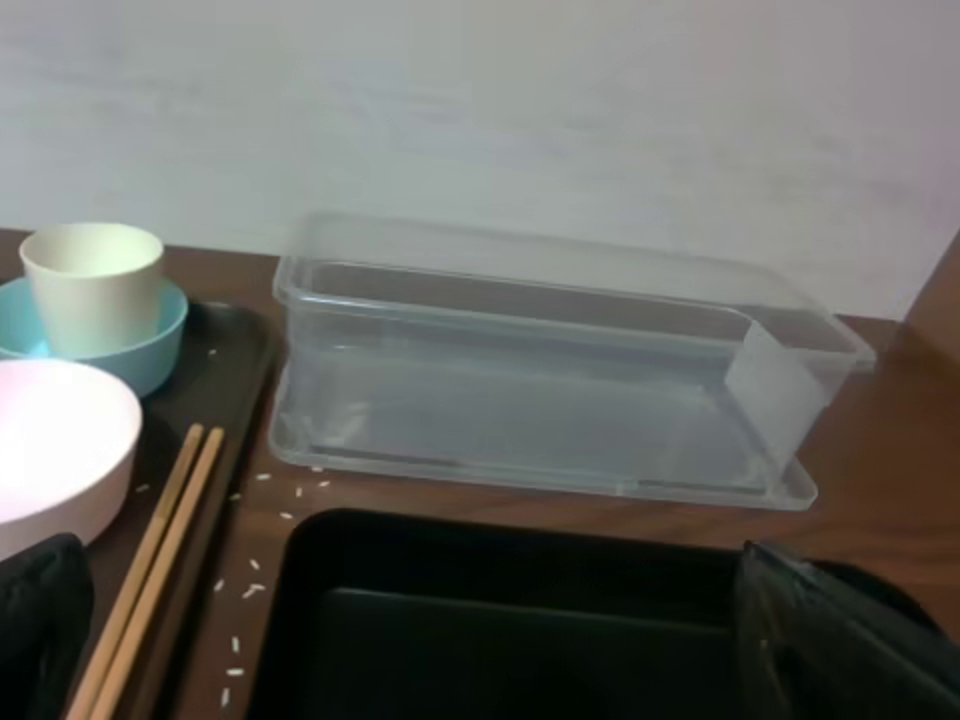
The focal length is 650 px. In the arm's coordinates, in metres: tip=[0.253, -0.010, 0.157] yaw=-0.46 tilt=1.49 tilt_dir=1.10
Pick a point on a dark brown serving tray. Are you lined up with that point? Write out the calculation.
Dark brown serving tray: at (211, 393)
Where the gripper would land if lowered straight down: below the image
Offset right in the image ≈ -0.109 m
Offset up in the image ≈ 0.277 m
Image right, in the arm's axes = (cos(yaw), sin(yaw)) = (cos(-0.46), sin(-0.46)) = (0.896, -0.444)
Image up, in the arm's axes = (-sin(yaw), cos(yaw)) = (0.444, 0.896)
Move = offset right × image right + offset up × image up = -0.109 × (0.896, -0.444) + 0.277 × (0.444, 0.896) = (0.025, 0.297) m
Goal = tip + move = (0.253, -0.010) + (0.025, 0.297) = (0.278, 0.287) m
Distance to move = √(0.025² + 0.297²) = 0.298 m
Lined up (within 0.02 m)? 0.298 ≥ 0.02, so no
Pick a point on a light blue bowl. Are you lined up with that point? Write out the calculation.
Light blue bowl: at (5, 323)
Where the gripper would land if lowered straight down: below the image
Offset right in the image ≈ -0.228 m
Offset up in the image ≈ 0.276 m
Image right, in the arm's axes = (cos(yaw), sin(yaw)) = (cos(-0.46), sin(-0.46)) = (0.896, -0.444)
Image up, in the arm's axes = (-sin(yaw), cos(yaw)) = (0.444, 0.896)
Move = offset right × image right + offset up × image up = -0.228 × (0.896, -0.444) + 0.276 × (0.444, 0.896) = (-0.082, 0.349) m
Goal = tip + move = (0.253, -0.010) + (-0.082, 0.349) = (0.171, 0.339) m
Distance to move = √((-0.082)² + 0.349²) = 0.359 m
Lined up (within 0.02 m)? 0.359 ≥ 0.02, so no
